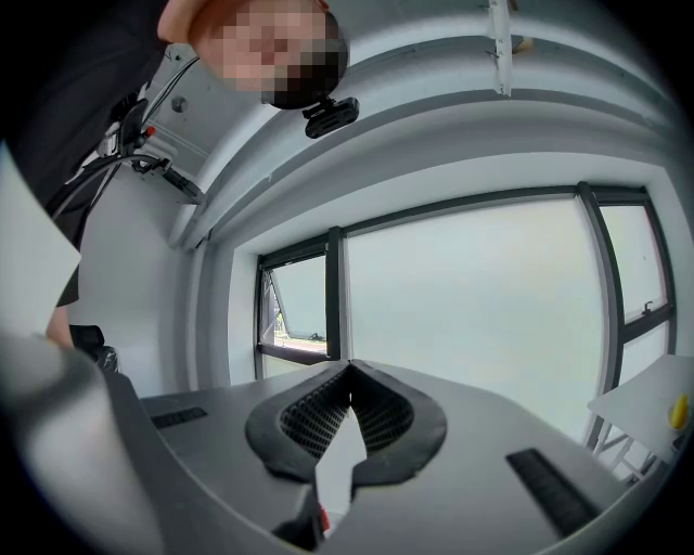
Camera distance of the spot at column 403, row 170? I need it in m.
0.595
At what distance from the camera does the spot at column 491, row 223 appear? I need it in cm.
66.9
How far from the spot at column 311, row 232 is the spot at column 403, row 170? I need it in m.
0.702
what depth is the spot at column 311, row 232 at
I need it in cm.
108.5
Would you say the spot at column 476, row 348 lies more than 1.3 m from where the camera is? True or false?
false
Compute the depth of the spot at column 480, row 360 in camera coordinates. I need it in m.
0.617
